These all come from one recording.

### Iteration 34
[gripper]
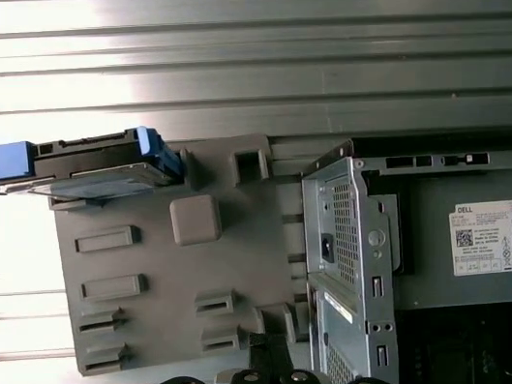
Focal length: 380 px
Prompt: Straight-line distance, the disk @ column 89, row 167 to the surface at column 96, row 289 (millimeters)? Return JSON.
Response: {"estimate_mm": 178}


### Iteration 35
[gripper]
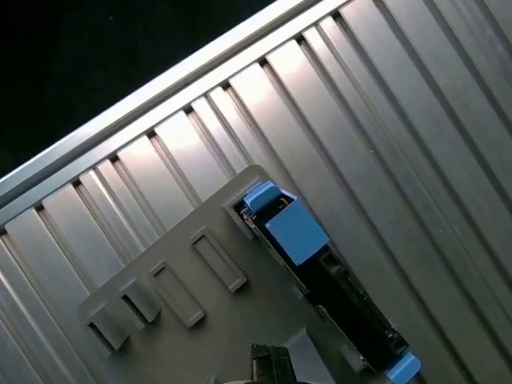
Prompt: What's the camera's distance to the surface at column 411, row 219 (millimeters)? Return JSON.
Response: {"estimate_mm": 350}

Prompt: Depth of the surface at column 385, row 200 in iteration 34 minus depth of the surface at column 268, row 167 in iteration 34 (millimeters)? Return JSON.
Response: {"estimate_mm": -162}

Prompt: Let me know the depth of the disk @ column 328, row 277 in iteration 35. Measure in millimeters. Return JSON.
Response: {"estimate_mm": 189}


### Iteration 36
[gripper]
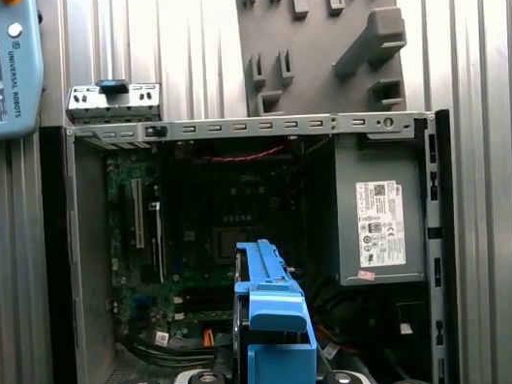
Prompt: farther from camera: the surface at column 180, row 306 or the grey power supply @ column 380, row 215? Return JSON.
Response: {"estimate": "surface at column 180, row 306"}

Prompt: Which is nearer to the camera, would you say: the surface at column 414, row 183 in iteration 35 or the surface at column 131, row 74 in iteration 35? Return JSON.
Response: {"estimate": "surface at column 414, row 183 in iteration 35"}


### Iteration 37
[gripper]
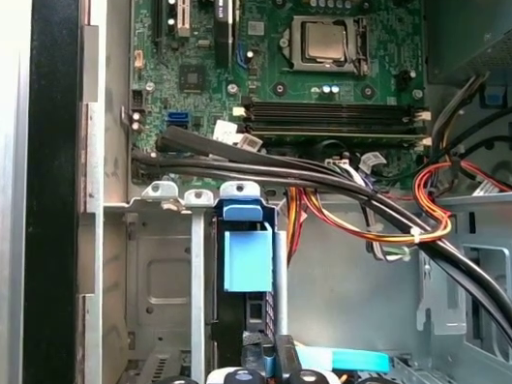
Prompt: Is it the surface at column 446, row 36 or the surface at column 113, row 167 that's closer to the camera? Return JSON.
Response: {"estimate": "surface at column 113, row 167"}

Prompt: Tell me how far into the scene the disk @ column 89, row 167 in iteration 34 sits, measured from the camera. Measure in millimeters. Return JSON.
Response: {"estimate_mm": 224}

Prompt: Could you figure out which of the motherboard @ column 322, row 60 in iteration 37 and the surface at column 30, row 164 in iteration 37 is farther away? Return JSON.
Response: {"estimate": "motherboard @ column 322, row 60 in iteration 37"}

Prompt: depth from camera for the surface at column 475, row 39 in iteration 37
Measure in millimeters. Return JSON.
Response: {"estimate_mm": 282}

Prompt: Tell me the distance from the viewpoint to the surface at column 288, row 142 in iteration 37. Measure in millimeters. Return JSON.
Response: {"estimate_mm": 289}

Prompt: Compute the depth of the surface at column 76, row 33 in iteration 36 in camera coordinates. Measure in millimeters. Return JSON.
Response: {"estimate_mm": 492}

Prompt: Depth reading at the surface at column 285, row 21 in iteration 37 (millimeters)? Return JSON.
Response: {"estimate_mm": 320}

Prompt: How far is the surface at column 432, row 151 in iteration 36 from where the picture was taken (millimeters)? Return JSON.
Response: {"estimate_mm": 348}

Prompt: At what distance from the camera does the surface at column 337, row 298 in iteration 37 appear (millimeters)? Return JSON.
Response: {"estimate_mm": 327}

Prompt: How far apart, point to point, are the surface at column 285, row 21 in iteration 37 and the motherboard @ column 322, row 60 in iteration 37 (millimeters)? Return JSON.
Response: {"estimate_mm": 45}

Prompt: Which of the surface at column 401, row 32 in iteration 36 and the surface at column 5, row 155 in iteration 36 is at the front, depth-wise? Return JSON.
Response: {"estimate": "surface at column 401, row 32 in iteration 36"}

